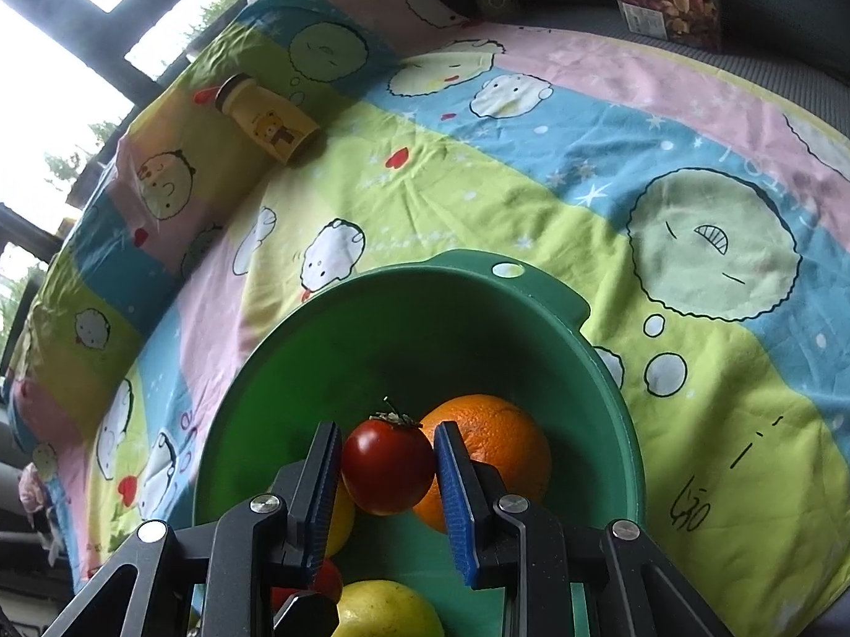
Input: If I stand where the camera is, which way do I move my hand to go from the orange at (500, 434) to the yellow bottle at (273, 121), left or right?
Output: left
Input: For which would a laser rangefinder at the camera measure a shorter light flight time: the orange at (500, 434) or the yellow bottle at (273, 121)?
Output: the orange
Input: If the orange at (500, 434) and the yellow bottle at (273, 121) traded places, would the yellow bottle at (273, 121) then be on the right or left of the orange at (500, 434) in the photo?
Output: right
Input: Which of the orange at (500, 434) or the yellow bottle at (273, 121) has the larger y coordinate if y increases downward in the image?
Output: the orange
